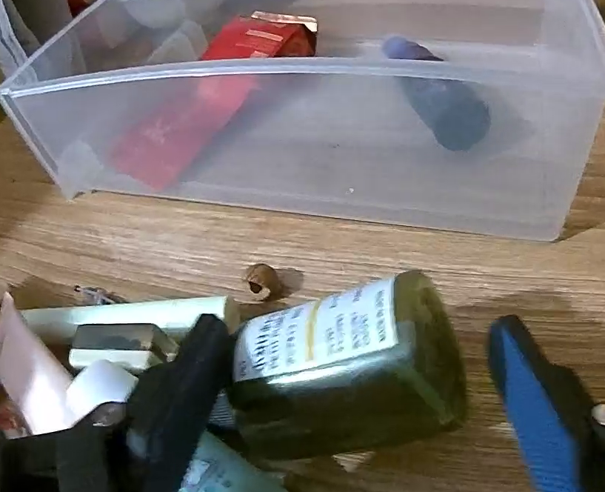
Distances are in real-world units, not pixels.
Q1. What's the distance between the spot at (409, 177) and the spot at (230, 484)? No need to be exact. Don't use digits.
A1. Eleven centimetres

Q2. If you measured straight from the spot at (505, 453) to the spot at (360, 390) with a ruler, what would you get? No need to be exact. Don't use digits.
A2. Six centimetres

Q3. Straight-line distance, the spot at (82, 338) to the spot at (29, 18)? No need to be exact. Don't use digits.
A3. Twenty-eight centimetres

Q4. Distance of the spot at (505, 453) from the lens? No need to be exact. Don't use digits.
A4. Eleven centimetres

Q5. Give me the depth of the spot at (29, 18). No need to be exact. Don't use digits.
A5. Twenty-eight centimetres

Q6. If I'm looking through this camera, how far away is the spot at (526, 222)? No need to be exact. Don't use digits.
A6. Fifteen centimetres

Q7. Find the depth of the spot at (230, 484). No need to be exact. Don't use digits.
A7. Eleven centimetres

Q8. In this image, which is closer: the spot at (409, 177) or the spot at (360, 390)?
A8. The spot at (360, 390)

